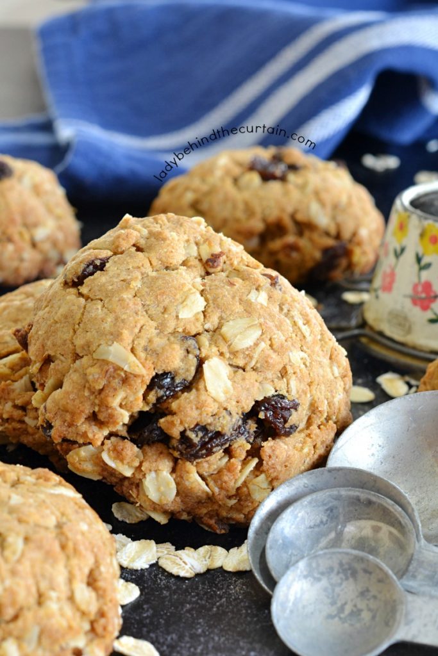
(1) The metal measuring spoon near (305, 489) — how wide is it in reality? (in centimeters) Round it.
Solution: I'd put it at 3 centimeters.
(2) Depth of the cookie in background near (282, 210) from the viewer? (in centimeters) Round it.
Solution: It's roughly 39 centimeters from the lens.
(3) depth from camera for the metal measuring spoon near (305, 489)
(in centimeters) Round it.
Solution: It's 28 centimeters away.
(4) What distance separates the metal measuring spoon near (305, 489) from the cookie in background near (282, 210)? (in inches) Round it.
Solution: About 5 inches.
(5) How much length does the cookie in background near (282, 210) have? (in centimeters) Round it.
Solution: It's 7 centimeters long.
